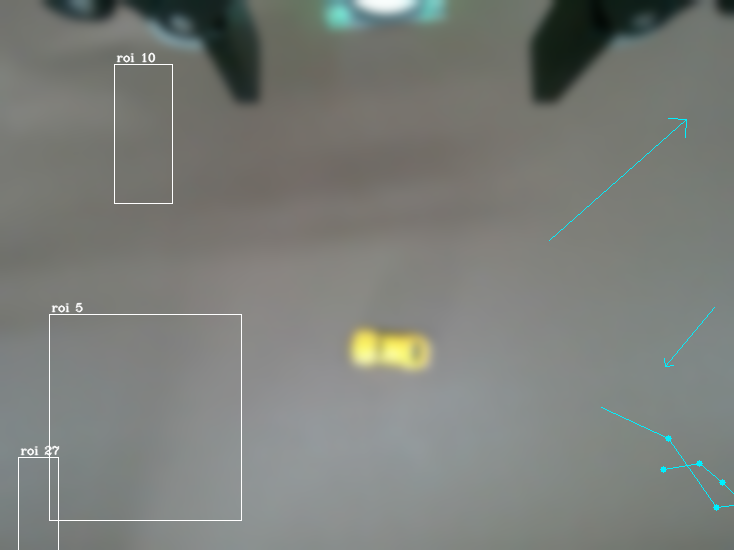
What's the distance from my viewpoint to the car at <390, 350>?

About 62.5 centimetres from the camera.

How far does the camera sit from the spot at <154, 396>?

Close to 63.6 centimetres.

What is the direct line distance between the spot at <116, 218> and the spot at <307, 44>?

approx 40.3 centimetres

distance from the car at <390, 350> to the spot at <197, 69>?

Around 53.5 centimetres.

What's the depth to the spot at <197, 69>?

It's roughly 73.0 centimetres from the lens.

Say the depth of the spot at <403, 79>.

It's roughly 72.0 centimetres from the lens.

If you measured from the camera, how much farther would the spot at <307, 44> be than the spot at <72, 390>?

Just about 9.6 centimetres.

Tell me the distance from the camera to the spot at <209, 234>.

67.8 centimetres from the camera.

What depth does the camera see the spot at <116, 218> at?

The camera is 68.6 centimetres from the spot at <116, 218>.

